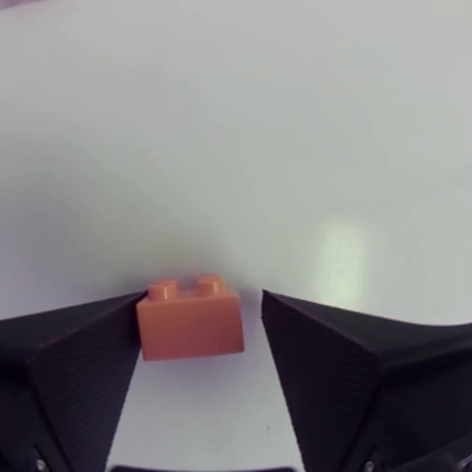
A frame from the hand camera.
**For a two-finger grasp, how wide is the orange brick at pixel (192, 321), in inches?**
I'd estimate 1.4 inches.

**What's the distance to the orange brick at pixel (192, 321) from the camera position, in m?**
Looks like 0.098 meters.

